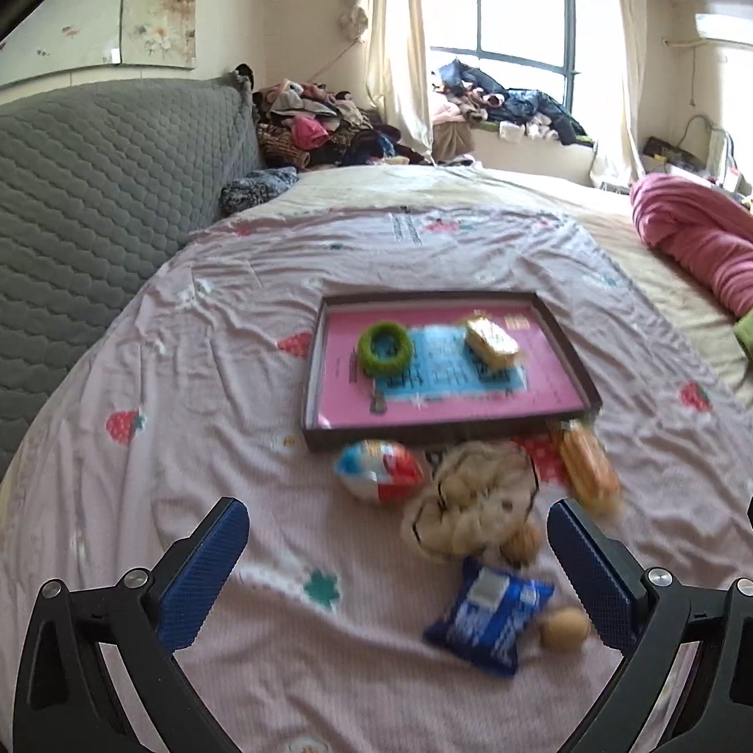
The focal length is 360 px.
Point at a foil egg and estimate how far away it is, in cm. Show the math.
Location: (381, 470)
Edges: (352, 444), (406, 498)
Span in pixels = sqrt((406 - 352)^2 + (498 - 444)^2) = 76 px
Physical span: about 6.1 cm
Distance = focal length * physical span / span in pixels = 360 * 6.1 / 76 = 28.9 cm
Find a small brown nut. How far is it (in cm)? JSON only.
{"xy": [566, 629], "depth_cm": 18.2}
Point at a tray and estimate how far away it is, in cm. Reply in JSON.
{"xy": [566, 354], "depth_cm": 40.5}
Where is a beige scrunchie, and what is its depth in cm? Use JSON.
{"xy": [476, 499], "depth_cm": 25.1}
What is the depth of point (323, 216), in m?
0.761
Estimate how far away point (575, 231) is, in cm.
73.9
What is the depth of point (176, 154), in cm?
70.6
